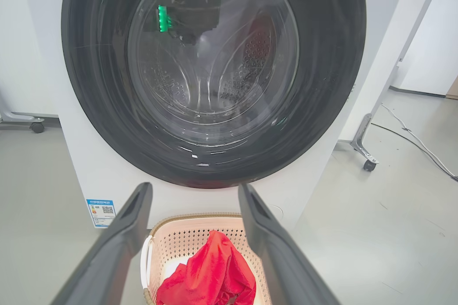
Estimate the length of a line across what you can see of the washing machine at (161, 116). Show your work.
True size: about 56.6 cm
Opposite edges: (59, 116), (347, 116)
Apparent size = 347 - 59 = 288 px
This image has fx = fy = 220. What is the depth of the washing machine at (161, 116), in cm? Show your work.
Distance from the camera = focal length * true size / apparent size = 220 * 56.6 / 288 = 43.2 cm
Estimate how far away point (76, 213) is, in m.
0.650
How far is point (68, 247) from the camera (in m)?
0.555
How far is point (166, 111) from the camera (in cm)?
44.3
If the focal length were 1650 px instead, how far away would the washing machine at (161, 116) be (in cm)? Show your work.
Distance from the camera = focal length * true size / apparent size = 1650 * 56.6 / 288 = 324.3 cm
